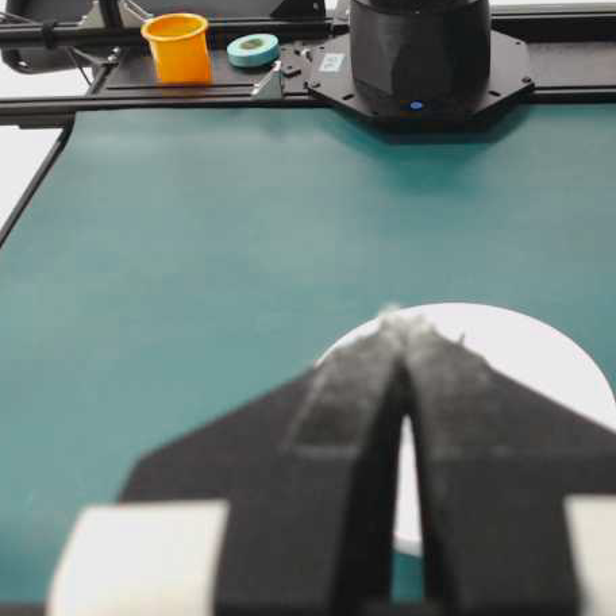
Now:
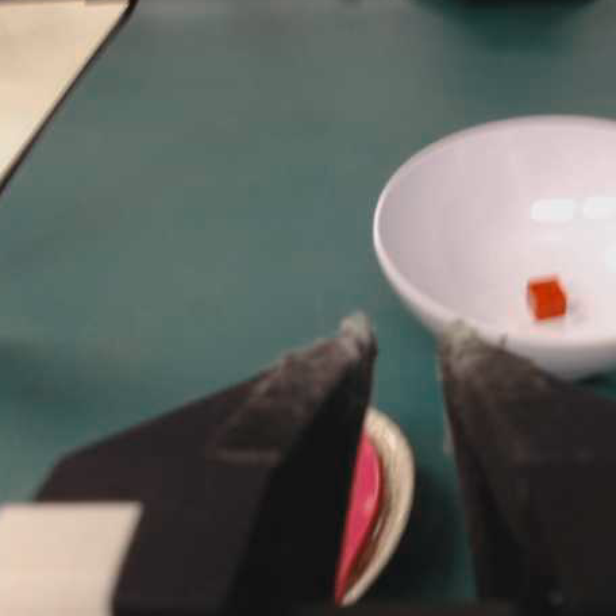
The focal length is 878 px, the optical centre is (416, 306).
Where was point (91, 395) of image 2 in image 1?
[36, 573]
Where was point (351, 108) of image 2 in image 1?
[278, 257]
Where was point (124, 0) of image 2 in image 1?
[58, 132]
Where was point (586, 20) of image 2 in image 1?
[495, 162]
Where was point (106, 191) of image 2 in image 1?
[45, 348]
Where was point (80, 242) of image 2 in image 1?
[21, 406]
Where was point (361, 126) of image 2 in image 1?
[287, 276]
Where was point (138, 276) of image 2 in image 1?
[78, 443]
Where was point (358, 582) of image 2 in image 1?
out of view
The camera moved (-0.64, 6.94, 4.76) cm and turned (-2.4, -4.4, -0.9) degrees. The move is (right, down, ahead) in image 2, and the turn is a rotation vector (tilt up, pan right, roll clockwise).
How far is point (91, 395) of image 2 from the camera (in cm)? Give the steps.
Match in image 1: (36, 573)
Lens distortion: small
Without the rotation = (36, 573) rotated by (2.4, 4.4, 0.9) degrees = (114, 521)
Parallax in y = 521 - 395 = 126 px
Pixels from centre = 521 - 306 = 215 px
Depth = (focal length · move down - pixels from centre · move ahead) / parallax = (878 · 6.94 - 215 · 4.76) / 126 = (6093.32 - 1023.4) / 126 = 5069.92 / 126 = 40.2 cm
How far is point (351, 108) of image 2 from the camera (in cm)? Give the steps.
Match in image 1: (278, 257)
Lens distortion: small
Without the rotation = (278, 257) rotated by (2.4, 4.4, 0.9) degrees = (347, 219)
Parallax in y = 219 - 108 = 111 px
Pixels from centre = 219 - 306 = -87 px
Depth = (focal length · move down - pixels from centre · move ahead) / parallax = (878 · 6.94 - (-87) · 4.76) / 111 = (6093.32 - (-414.12)) / 111 = 6507.44 / 111 = 58.6 cm
